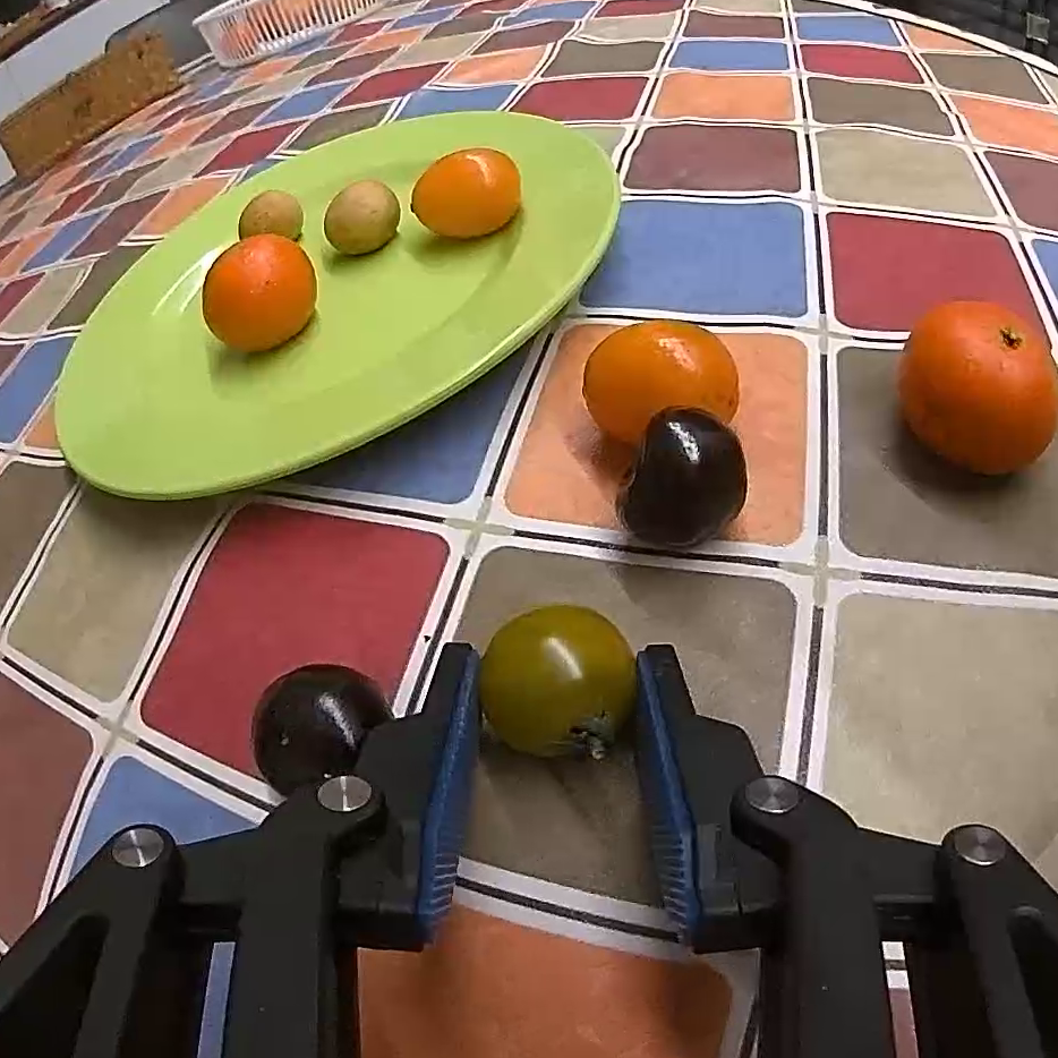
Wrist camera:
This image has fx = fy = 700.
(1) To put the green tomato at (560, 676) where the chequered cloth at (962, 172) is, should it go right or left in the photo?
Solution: right
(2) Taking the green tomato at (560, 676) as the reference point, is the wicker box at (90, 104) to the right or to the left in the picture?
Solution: left
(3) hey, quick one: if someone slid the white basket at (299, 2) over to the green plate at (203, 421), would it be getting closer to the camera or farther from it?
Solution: closer
